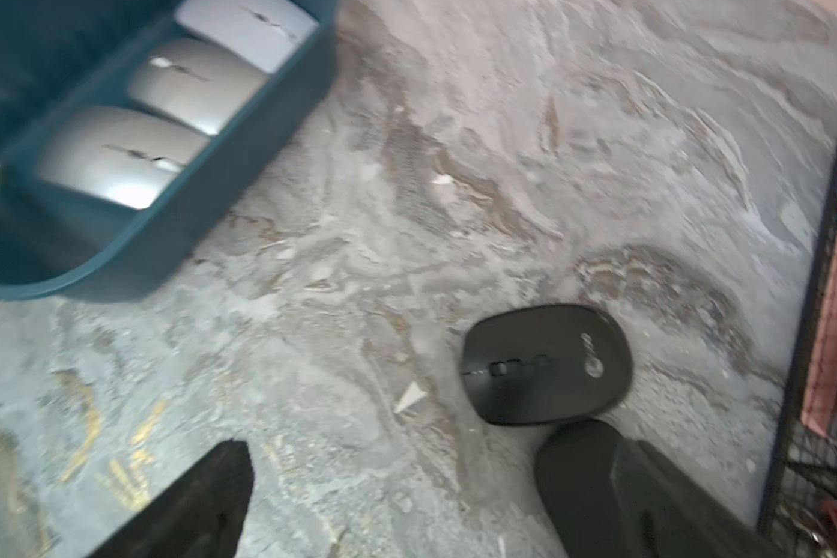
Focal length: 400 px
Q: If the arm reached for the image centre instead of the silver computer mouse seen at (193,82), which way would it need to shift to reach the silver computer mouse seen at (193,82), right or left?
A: left
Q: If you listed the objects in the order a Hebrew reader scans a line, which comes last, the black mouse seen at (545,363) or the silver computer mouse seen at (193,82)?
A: the silver computer mouse
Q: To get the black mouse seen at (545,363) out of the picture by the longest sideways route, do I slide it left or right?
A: left
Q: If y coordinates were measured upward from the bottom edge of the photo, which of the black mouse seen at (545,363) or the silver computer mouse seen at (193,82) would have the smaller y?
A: the black mouse
